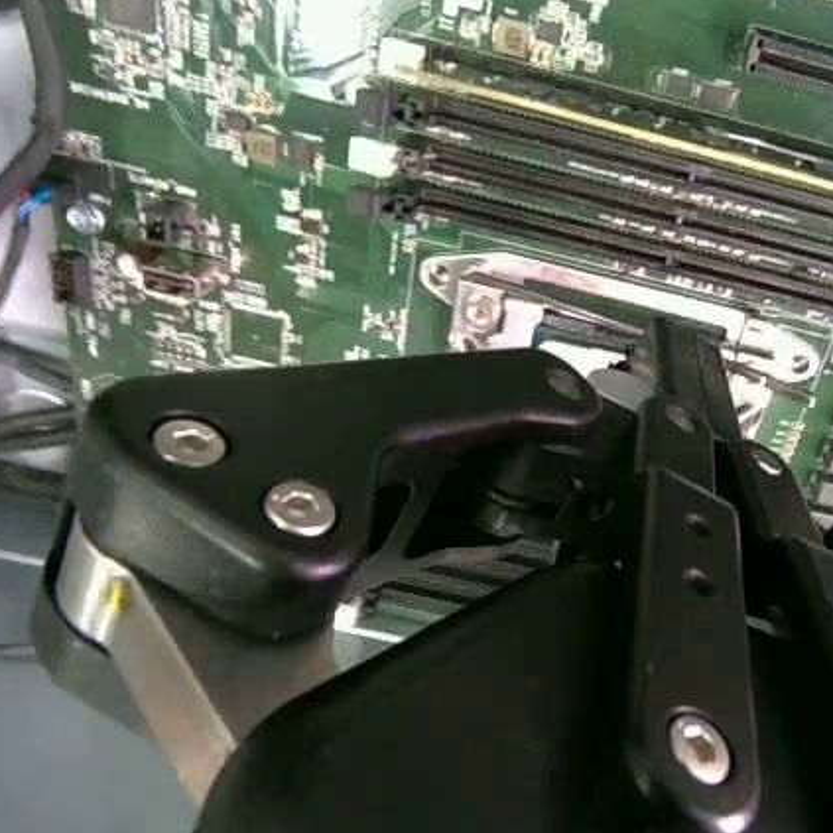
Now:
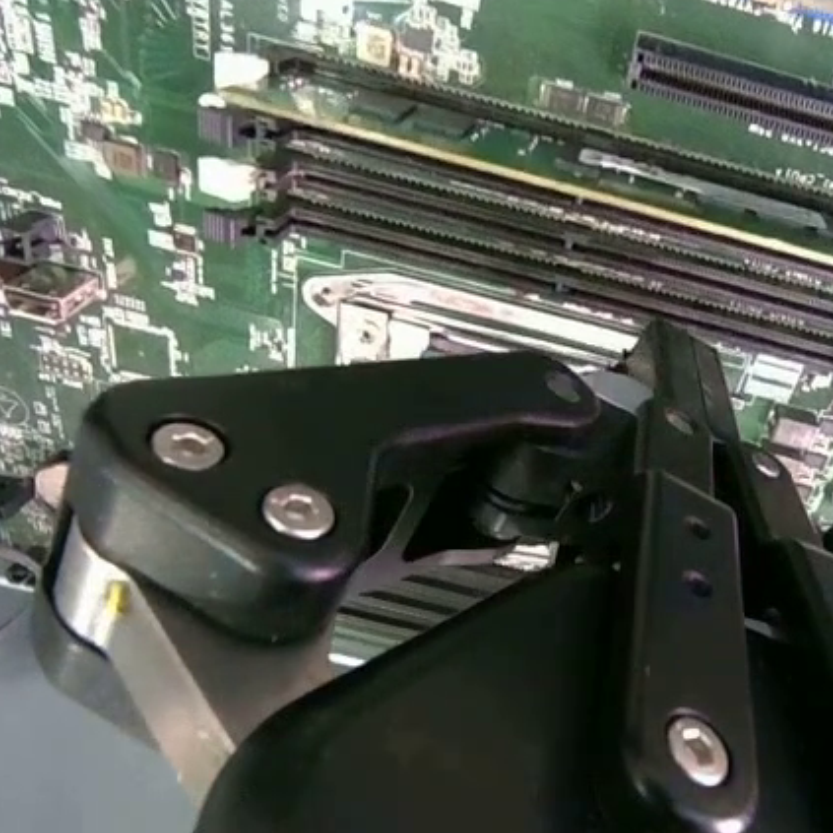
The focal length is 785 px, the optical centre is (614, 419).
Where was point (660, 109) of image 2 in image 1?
[768, 93]
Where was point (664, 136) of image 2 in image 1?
[768, 119]
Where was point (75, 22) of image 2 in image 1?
[232, 20]
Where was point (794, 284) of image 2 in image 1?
out of view
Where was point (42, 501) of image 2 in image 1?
hidden
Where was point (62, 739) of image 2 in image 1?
hidden
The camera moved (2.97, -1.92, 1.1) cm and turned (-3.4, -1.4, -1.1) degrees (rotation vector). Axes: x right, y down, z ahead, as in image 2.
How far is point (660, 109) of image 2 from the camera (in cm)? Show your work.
In image 1: (768, 93)
Lens distortion: small
Without the rotation = (768, 93) rotated by (3.4, 1.4, 1.1) degrees = (799, 38)
Parallax in x = 799 - 660 = 139 px
Pixels from centre = 799 - 614 = 185 px
Depth = (focal length * move right - pixels from centre * move ahead) / parallax = (785 * 2.97 - 185 * 1.1) / 139 = (2331.45 - 203.5) / 139 = 2127.95 / 139 = 15.3 cm
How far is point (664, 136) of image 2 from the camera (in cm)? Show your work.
In image 1: (768, 119)
Lens distortion: small
Without the rotation = (768, 119) rotated by (3.4, 1.4, 1.1) degrees = (799, 66)
Parallax in x = 799 - 664 = 135 px
Pixels from centre = 799 - 614 = 185 px
Depth = (focal length * move right - pixels from centre * move ahead) / parallax = (785 * 2.97 - 185 * 1.1) / 135 = (2331.45 - 203.5) / 135 = 2127.95 / 135 = 15.8 cm
